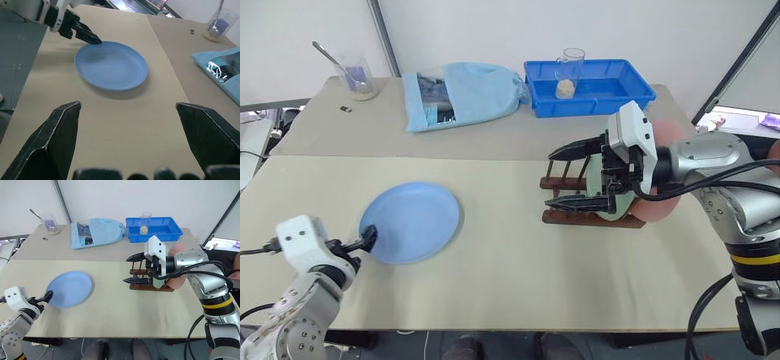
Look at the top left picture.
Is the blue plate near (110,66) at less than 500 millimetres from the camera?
Yep
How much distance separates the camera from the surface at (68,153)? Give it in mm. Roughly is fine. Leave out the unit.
75
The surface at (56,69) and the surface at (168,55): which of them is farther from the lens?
surface at (168,55)
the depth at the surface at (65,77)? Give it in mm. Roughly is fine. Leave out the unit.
341
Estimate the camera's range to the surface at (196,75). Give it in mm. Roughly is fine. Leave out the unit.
461
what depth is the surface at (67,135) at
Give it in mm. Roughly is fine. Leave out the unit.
75
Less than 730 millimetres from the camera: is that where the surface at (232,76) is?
Yep
